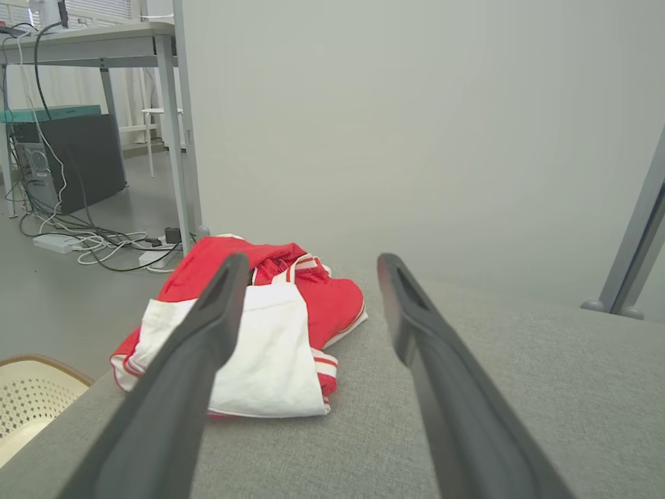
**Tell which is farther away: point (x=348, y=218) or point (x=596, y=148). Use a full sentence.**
Between point (x=348, y=218) and point (x=596, y=148), the more distant from the lens is point (x=348, y=218).

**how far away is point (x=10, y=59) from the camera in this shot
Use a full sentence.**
Point (x=10, y=59) lies at roughly 123.0 centimeters from the camera.

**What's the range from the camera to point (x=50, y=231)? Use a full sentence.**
The depth of point (x=50, y=231) is 148.1 centimeters.

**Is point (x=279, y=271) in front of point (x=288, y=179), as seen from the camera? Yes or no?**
yes

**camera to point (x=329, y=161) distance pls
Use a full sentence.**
From where the picture was taken, point (x=329, y=161) is about 77.2 centimeters away.

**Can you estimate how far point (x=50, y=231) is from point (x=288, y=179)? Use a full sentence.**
As the crow flies, point (x=288, y=179) to point (x=50, y=231) is 135.2 centimeters.

